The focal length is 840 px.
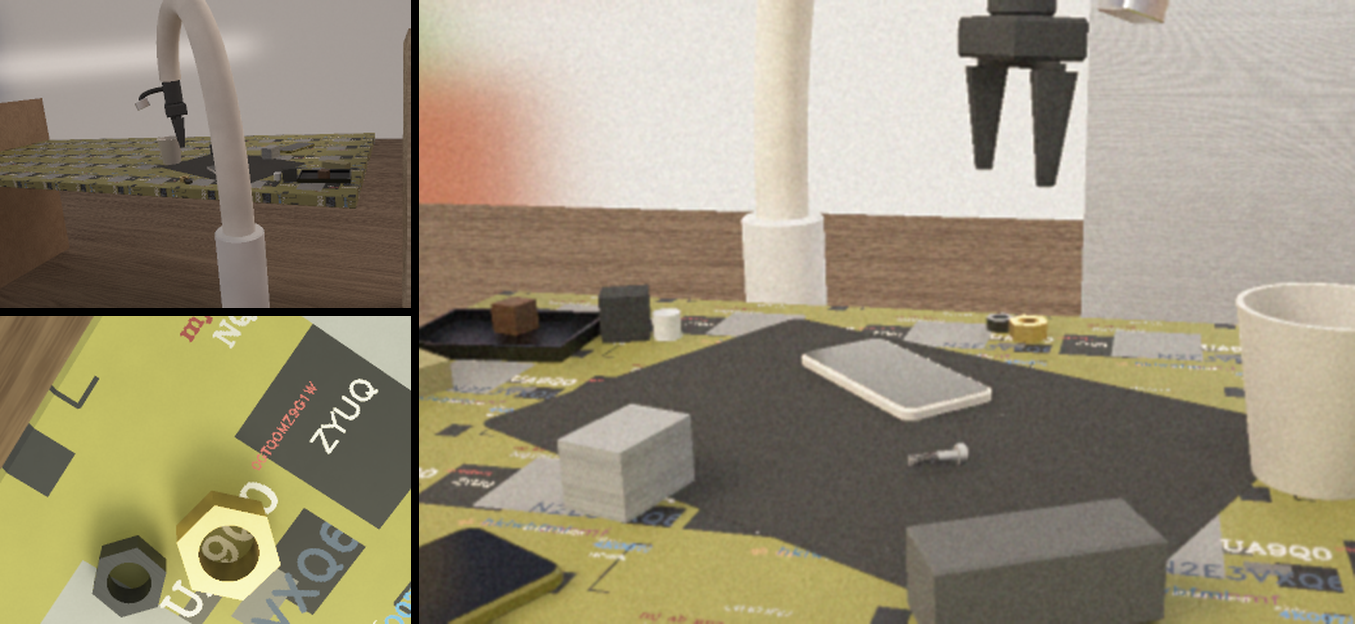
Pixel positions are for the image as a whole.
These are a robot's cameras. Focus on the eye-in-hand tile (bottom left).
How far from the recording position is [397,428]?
23.9cm

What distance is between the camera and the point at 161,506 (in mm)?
242

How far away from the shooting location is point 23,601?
0.814ft

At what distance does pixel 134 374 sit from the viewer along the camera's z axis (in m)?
0.231

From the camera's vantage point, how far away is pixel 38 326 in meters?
0.970

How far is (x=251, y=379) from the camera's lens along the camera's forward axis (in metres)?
0.233

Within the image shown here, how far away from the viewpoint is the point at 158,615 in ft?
0.826

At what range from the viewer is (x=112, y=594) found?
0.239 meters

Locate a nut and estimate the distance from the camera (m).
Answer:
(136,596), 0.243 m
